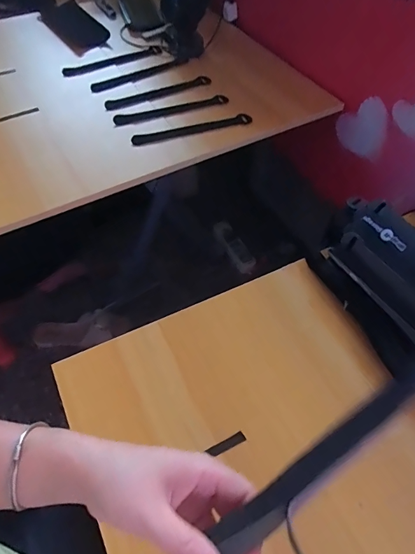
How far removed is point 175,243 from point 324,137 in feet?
1.79

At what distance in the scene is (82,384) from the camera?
1.387ft

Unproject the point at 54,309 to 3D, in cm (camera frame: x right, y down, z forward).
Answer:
(-45.2, 9.5, 113.1)

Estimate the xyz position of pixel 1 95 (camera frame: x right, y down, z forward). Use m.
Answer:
(-0.417, -0.368, 0.775)

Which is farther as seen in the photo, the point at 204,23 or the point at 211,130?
the point at 204,23

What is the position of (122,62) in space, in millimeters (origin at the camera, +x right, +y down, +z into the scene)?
(-170, -431, 768)

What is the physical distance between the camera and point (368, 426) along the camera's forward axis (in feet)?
0.74

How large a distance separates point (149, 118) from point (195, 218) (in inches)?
20.07

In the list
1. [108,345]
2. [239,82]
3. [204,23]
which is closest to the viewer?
[108,345]

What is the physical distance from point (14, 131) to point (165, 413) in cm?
53.2

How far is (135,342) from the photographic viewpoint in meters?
0.44

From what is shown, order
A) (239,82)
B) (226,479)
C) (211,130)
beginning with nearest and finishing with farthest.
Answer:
(226,479) < (211,130) < (239,82)

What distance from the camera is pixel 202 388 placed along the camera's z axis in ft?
1.49

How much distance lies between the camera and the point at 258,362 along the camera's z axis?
0.47m

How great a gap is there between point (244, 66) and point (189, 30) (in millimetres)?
155

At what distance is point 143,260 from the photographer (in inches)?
46.12

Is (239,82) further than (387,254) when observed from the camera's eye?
Yes

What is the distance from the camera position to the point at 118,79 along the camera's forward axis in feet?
2.35

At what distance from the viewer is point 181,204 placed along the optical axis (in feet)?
3.67

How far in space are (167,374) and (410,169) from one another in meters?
0.59

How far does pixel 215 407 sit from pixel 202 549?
0.23 meters

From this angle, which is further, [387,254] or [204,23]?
[204,23]

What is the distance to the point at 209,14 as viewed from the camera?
2.680ft
